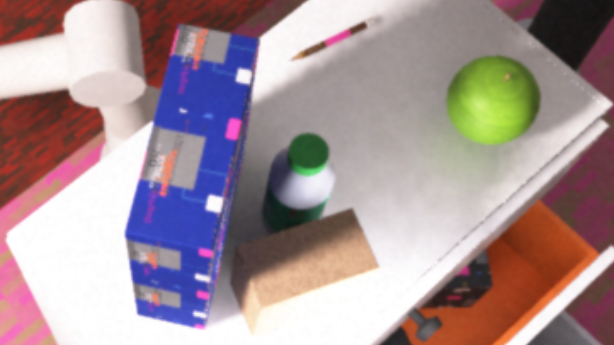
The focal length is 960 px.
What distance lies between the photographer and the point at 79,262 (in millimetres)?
807

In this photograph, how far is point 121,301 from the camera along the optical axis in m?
0.80

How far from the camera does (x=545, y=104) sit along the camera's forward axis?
0.92 meters

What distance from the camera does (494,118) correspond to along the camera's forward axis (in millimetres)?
842

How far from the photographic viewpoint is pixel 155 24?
99.68 inches

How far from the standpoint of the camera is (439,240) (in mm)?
856

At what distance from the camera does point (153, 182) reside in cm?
62.5

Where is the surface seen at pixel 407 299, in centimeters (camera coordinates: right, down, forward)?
(8.3, 10.8, 84.1)

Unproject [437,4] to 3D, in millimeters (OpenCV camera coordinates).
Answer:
(122, -160, 954)

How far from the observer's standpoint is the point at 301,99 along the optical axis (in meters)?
0.90

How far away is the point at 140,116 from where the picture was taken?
1151 millimetres

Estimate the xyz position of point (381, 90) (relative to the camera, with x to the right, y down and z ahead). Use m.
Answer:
(0.067, -0.075, 0.909)
